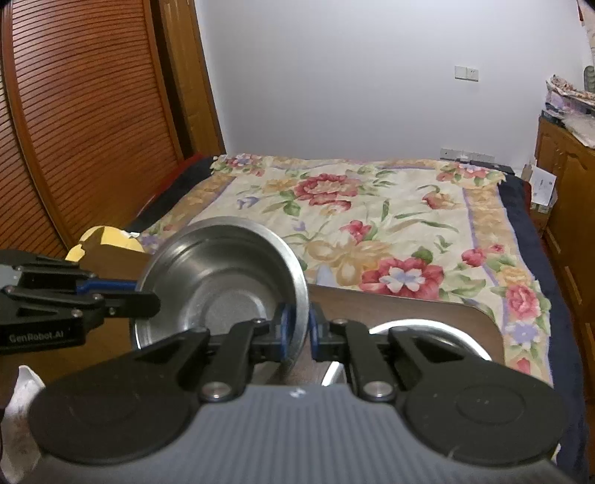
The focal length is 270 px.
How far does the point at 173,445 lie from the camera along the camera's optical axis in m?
0.04

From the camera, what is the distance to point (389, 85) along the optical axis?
149.6 centimetres

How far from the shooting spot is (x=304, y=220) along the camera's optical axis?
0.87 m

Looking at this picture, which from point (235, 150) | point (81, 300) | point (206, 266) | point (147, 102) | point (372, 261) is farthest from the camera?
point (235, 150)

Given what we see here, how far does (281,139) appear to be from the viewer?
201.0 centimetres

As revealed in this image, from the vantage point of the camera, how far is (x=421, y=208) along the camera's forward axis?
0.84 metres

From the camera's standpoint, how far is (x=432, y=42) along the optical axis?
120.1cm

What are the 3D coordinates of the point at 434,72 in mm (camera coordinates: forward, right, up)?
(1324, 839, 1093)

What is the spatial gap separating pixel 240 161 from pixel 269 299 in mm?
1266

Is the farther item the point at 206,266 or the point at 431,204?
the point at 431,204

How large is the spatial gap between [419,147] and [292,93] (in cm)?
97.2

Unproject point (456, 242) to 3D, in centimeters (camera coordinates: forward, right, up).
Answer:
(69.3, 44.1, 0.8)

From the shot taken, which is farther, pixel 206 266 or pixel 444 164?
pixel 444 164

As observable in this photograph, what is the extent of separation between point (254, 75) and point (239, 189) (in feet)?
3.96

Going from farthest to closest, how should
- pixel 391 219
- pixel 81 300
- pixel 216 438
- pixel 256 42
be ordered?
1. pixel 256 42
2. pixel 391 219
3. pixel 81 300
4. pixel 216 438

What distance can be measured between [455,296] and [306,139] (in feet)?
5.55

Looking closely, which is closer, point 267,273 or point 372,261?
point 267,273

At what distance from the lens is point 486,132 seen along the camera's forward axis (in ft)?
4.65

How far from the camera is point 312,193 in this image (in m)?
1.01

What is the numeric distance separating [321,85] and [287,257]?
6.123 ft

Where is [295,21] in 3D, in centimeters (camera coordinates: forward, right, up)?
(138.1, -3.6, 150.1)

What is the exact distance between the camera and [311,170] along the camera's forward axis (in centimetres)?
120.0

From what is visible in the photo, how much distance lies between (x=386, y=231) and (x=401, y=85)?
49.75 inches
